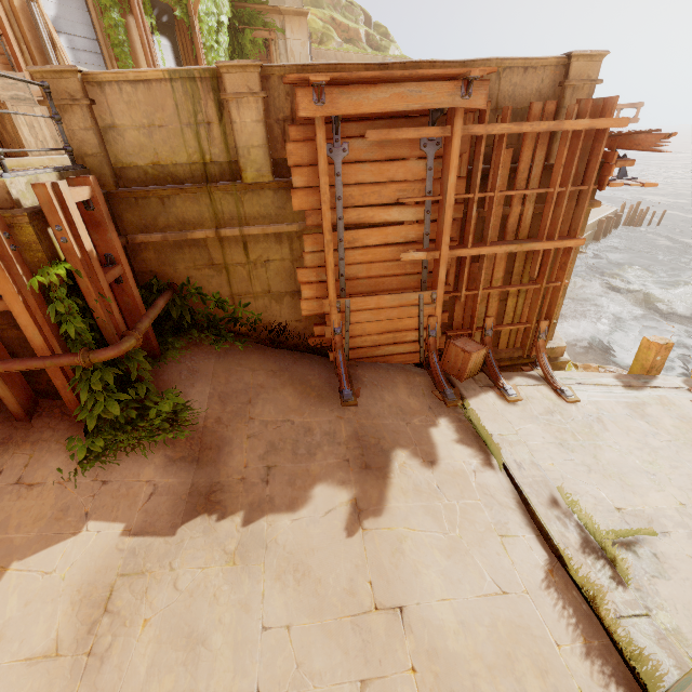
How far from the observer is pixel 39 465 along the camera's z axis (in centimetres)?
425

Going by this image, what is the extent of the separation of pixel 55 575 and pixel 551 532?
5429mm

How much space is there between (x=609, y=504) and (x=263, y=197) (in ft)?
22.3

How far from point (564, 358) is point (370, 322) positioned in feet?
15.5

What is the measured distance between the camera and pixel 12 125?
704cm

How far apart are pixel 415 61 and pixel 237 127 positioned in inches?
109

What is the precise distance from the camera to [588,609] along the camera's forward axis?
3566mm

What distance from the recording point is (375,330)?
263 inches

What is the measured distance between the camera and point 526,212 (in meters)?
6.25

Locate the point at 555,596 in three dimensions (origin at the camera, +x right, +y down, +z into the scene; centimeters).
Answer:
(219, 263, 363)

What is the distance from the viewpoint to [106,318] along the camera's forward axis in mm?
4414

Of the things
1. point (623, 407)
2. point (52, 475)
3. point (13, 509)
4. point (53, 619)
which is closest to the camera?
point (53, 619)

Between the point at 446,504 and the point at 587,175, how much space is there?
5952 millimetres

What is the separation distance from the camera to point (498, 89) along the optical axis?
5.41 meters

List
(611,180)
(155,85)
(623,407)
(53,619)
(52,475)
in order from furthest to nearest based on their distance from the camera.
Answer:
(623,407)
(611,180)
(155,85)
(52,475)
(53,619)

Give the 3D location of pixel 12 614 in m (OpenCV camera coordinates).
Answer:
(-3.06, 2.46, 3.17)

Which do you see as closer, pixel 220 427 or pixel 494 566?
pixel 494 566

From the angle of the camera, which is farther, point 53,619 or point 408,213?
point 408,213

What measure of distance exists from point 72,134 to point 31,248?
86.1 inches

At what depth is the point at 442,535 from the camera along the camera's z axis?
13.3ft

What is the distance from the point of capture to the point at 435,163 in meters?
5.59

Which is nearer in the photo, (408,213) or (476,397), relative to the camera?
(408,213)

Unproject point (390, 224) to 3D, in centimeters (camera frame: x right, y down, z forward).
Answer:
(80, -216, 613)
